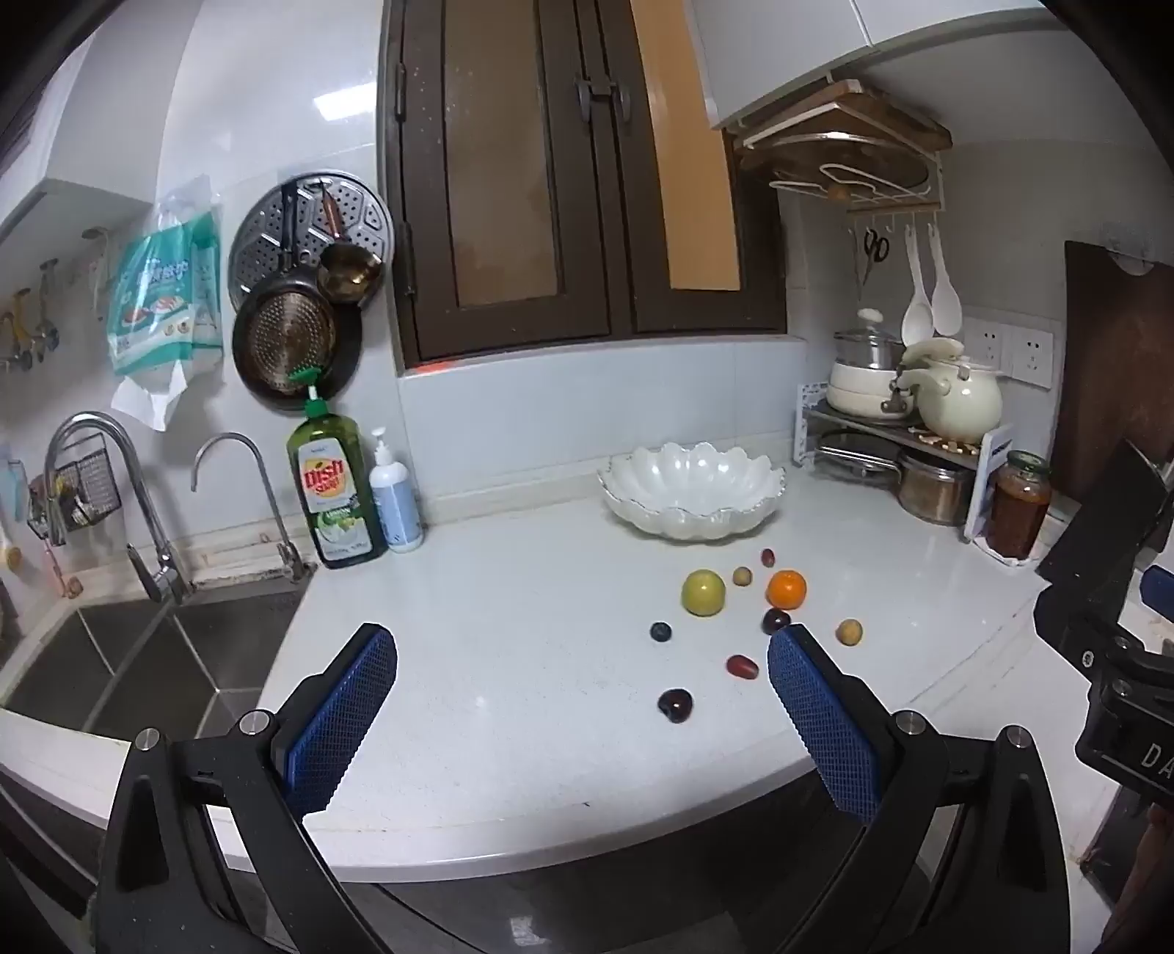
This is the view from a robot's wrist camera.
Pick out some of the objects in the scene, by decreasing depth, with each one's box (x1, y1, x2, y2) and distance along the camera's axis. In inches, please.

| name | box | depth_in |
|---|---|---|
| white scalloped bowl | [599, 443, 784, 541] | 29.7 |
| white pump bottle | [369, 427, 423, 553] | 23.9 |
| green dish soap bottle | [287, 368, 386, 569] | 21.8 |
| black frying pan | [232, 181, 362, 412] | 20.9 |
| dark purple cherry | [657, 688, 693, 724] | 13.2 |

